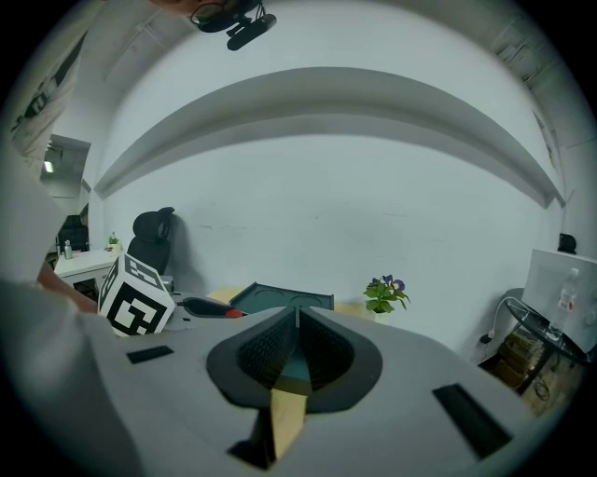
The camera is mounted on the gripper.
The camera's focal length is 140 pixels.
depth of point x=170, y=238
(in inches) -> 23.2 in.
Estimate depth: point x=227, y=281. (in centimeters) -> 54.3 cm.
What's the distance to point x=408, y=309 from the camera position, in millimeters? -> 427 mm.
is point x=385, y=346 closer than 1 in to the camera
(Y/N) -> N.
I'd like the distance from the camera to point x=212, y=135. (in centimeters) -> 49.9 cm.
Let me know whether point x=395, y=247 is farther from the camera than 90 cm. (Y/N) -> N.
